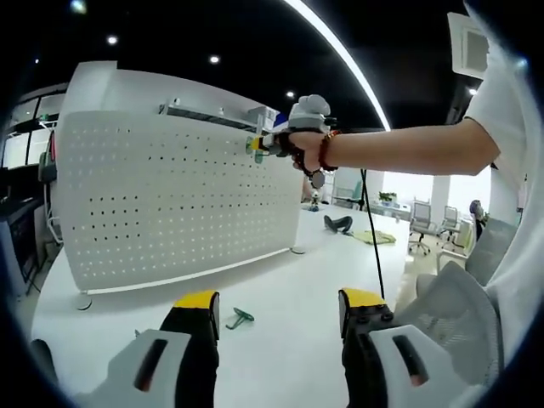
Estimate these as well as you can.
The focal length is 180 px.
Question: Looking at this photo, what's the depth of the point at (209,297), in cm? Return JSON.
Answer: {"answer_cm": 9.4}

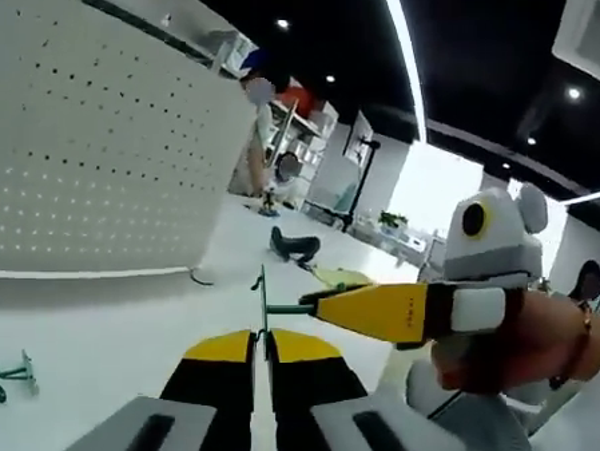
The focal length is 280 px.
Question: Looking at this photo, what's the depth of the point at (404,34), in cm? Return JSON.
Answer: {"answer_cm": 204.8}

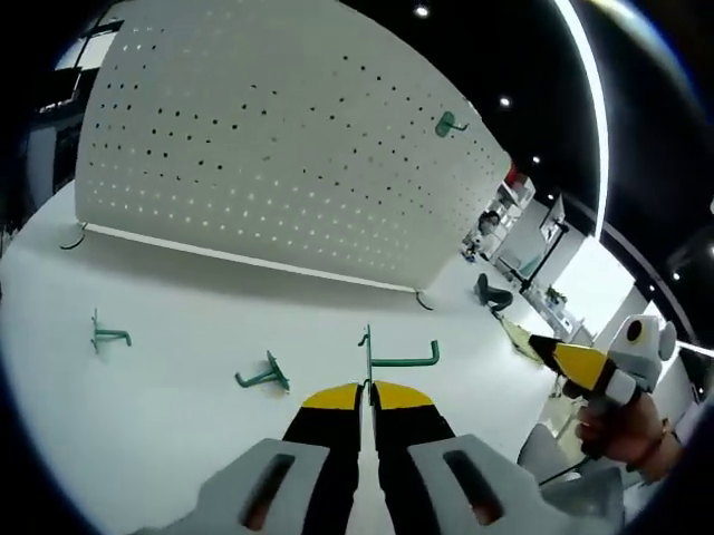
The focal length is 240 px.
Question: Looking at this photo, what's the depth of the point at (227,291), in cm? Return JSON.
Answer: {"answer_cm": 25.9}

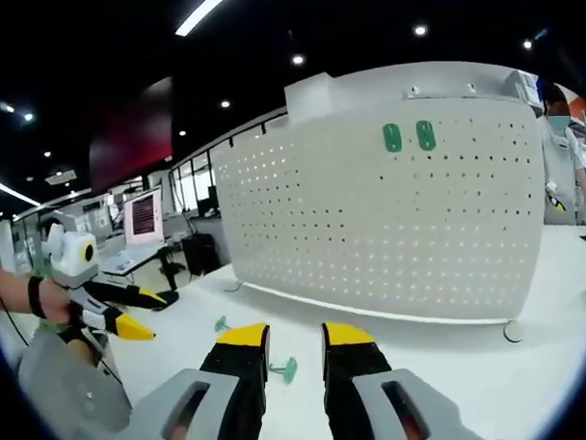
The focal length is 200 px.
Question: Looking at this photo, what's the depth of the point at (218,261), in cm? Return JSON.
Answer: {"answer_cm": 256.5}

